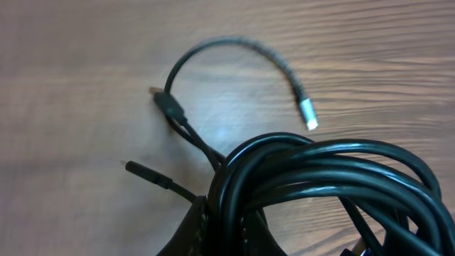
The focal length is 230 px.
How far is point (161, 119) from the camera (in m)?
0.199
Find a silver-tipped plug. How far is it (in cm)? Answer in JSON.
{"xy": [307, 110], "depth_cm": 22.3}
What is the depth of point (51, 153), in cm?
18.1
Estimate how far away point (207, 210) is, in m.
0.082
